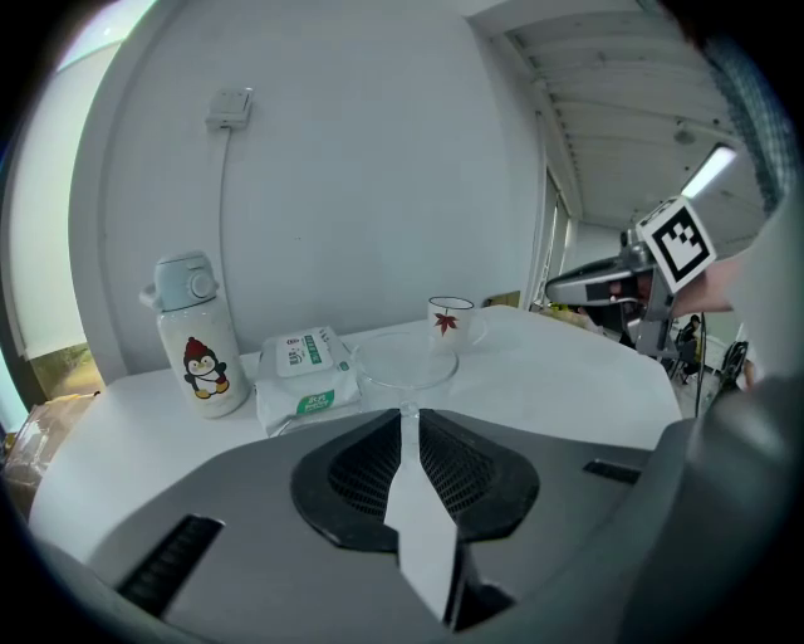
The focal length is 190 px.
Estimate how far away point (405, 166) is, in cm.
47.1
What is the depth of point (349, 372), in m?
0.20
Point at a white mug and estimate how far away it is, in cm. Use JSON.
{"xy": [450, 316], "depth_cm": 29.1}
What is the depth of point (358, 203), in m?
0.43
